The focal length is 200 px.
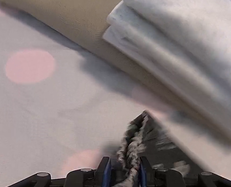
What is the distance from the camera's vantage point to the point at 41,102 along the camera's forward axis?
0.765ft

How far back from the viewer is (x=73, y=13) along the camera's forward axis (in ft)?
0.913

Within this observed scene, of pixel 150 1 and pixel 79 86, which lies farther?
pixel 79 86

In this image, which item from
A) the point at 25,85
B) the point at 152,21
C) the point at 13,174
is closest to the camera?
the point at 13,174

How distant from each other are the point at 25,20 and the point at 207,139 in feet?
1.183

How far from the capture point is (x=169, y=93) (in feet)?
0.911

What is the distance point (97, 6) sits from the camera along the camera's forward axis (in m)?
0.289

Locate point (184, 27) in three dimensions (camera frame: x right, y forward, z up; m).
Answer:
(0.071, 0.195, 0.071)

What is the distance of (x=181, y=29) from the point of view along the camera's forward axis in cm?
19.7

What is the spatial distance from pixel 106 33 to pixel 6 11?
0.213m

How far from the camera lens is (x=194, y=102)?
0.858 feet

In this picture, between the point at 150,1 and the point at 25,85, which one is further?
the point at 25,85

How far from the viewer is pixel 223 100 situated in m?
0.231

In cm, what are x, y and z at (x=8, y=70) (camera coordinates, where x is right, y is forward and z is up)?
(-14.6, 24.4, 3.4)

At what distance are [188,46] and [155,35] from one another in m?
0.039

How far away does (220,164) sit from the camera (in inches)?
10.07

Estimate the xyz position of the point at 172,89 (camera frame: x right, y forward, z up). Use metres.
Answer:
(0.079, 0.271, 0.005)

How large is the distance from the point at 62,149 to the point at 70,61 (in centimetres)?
13.2

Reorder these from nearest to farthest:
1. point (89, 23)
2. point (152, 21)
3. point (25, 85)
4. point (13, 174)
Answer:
point (13, 174), point (152, 21), point (25, 85), point (89, 23)

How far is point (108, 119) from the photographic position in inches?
9.69

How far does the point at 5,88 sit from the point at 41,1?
0.152 m

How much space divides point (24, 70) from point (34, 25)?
4.10 inches

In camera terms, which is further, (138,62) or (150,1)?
(138,62)
